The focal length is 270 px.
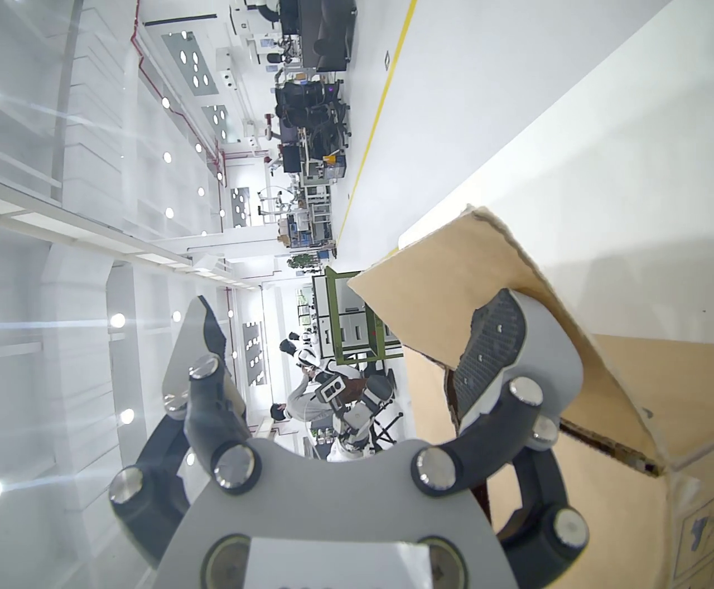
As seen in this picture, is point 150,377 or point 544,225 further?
point 150,377

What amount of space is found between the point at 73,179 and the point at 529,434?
5425mm

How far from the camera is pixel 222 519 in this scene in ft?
0.157

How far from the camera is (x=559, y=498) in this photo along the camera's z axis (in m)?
0.062

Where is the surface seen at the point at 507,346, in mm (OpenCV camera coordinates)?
(46, 18, 74)

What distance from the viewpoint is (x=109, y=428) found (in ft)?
12.505

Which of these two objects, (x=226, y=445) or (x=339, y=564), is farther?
(x=226, y=445)

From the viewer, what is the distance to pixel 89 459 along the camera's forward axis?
11.265 ft

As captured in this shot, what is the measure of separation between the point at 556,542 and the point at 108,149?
590.7 centimetres

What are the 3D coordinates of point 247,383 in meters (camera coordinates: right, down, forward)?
(-2.544, 2.530, 6.632)

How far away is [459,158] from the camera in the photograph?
1.495 meters

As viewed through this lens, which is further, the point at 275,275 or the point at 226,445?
the point at 275,275

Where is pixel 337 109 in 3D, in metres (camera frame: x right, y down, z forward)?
(-0.161, -2.507, 3.756)

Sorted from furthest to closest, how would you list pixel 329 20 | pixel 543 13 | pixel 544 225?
pixel 329 20 > pixel 543 13 > pixel 544 225

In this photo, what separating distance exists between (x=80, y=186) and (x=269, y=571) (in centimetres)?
541.9

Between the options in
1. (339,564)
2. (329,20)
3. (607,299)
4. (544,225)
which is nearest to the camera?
(339,564)

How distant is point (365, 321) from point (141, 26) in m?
6.361

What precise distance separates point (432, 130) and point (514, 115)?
30.50 inches

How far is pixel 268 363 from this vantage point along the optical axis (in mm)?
6668

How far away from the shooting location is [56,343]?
336.0cm

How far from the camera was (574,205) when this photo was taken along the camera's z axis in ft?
0.843

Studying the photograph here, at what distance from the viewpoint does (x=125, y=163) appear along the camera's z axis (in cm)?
426.8

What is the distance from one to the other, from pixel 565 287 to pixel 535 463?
0.947 feet
